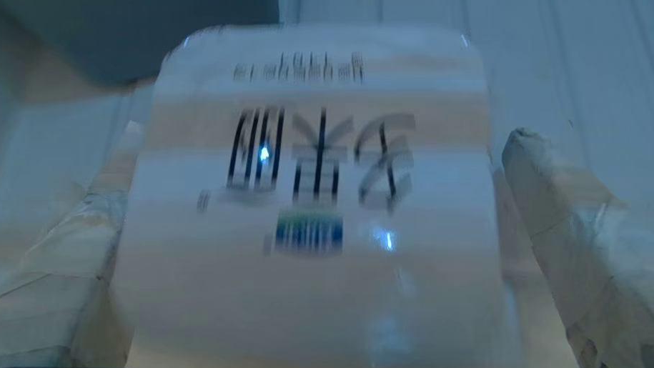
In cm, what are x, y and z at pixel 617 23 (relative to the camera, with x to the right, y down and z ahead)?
(10.5, -5.8, 17.2)

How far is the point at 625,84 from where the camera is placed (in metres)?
0.162

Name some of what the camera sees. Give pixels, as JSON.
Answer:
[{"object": "white cup", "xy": [314, 199]}]

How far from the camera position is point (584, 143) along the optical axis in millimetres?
156

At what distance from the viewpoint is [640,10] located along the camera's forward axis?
173 mm

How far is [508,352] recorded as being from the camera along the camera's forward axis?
0.133 metres

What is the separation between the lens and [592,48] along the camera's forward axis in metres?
0.169

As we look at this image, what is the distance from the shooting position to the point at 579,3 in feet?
0.580

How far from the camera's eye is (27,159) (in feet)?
0.557

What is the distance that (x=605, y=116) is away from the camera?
15.8 centimetres

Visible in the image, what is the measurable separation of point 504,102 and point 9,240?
17.6 centimetres

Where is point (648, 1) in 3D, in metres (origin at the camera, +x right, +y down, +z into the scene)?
(0.117, -0.067, 0.174)

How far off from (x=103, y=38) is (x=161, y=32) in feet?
0.061

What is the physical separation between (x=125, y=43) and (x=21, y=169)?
0.065m
